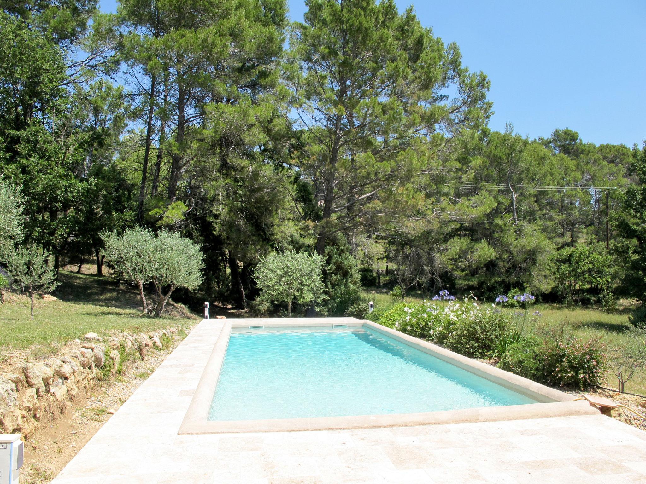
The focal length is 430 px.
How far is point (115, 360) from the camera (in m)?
6.914
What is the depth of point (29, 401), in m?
4.469
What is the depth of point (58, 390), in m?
5.090
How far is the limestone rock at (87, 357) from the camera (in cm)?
606.2
